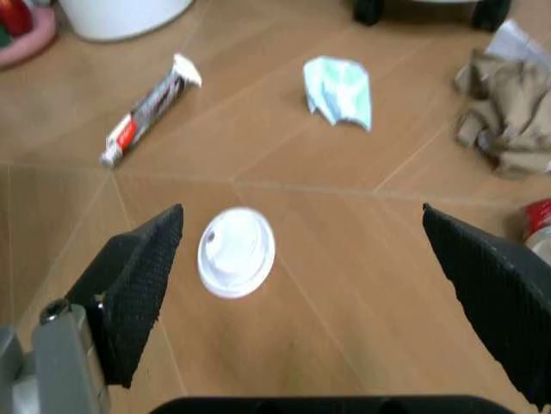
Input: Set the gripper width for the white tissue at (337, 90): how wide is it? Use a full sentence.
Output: The physical width of the white tissue at (337, 90) comes out to 4.3 inches.
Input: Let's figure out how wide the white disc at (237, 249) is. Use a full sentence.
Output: The width across the white disc at (237, 249) works out to 3.8 inches.
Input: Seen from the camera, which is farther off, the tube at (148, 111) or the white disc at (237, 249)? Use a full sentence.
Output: Ranking the tube at (148, 111) and the white disc at (237, 249) by depth, the farther comes out as the tube.
